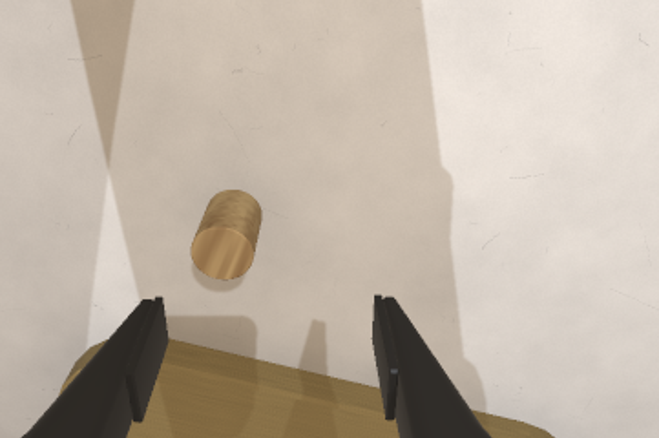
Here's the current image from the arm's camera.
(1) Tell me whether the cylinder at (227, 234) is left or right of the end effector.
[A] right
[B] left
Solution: [B]
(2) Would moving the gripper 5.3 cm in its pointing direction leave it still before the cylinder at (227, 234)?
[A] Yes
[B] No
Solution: [B]
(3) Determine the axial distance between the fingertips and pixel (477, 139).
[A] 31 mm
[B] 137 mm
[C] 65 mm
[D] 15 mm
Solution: [C]
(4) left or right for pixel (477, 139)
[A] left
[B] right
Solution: [B]
